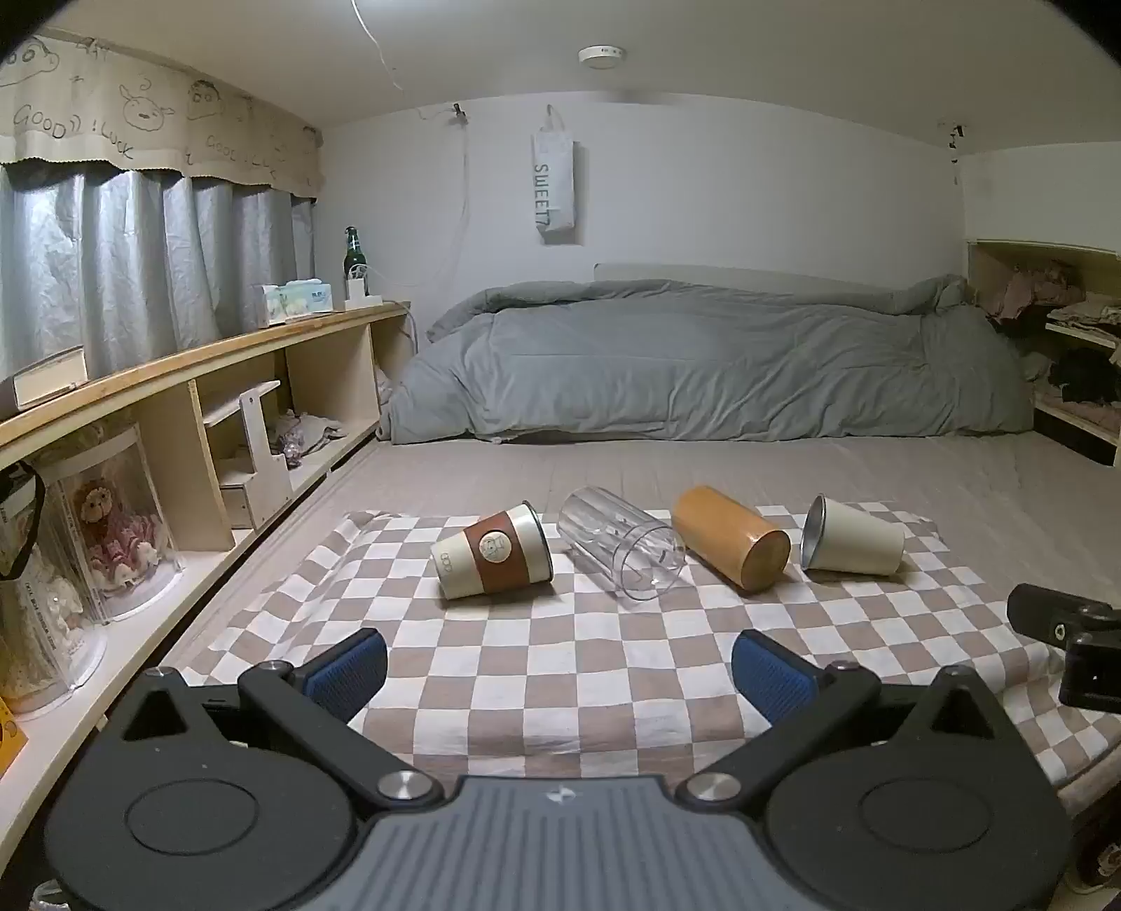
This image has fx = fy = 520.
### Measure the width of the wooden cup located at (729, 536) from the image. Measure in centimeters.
6.8 cm

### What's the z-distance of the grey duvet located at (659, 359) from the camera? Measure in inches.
47.3 in

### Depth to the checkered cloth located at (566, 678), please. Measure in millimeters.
395 mm

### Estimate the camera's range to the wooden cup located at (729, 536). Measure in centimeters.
48.5 cm

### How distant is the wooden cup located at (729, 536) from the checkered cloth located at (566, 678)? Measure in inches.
8.3 in

